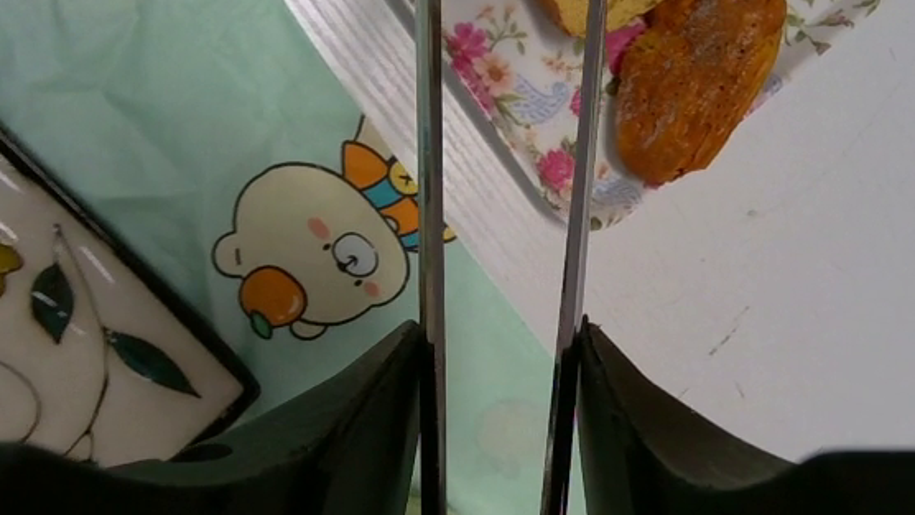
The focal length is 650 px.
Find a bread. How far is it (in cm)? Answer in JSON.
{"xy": [696, 71], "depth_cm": 26.0}
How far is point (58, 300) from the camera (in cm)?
22.0
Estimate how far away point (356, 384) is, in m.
0.102
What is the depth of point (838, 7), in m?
0.309
